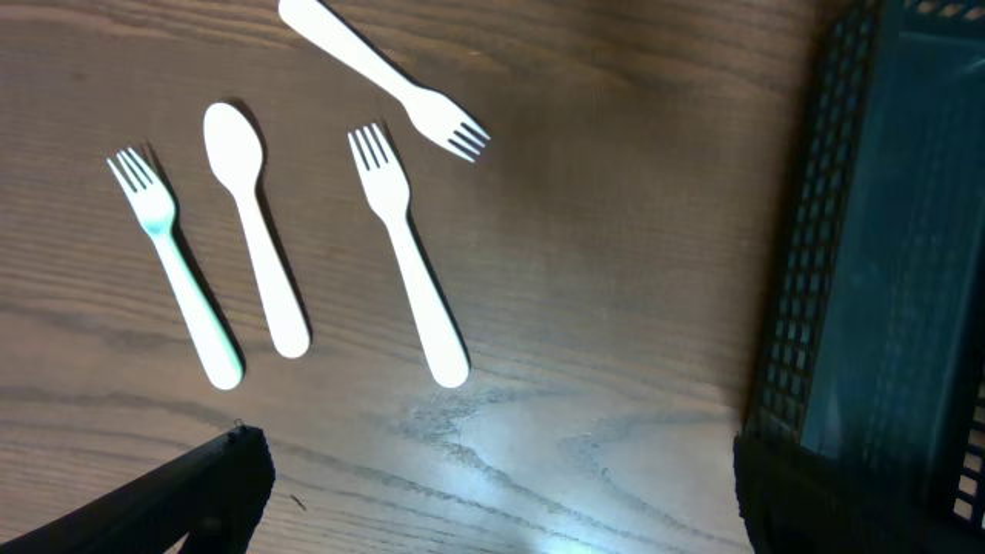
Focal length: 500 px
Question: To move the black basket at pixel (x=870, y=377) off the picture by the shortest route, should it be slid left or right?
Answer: right

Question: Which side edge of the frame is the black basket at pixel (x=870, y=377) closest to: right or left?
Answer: right

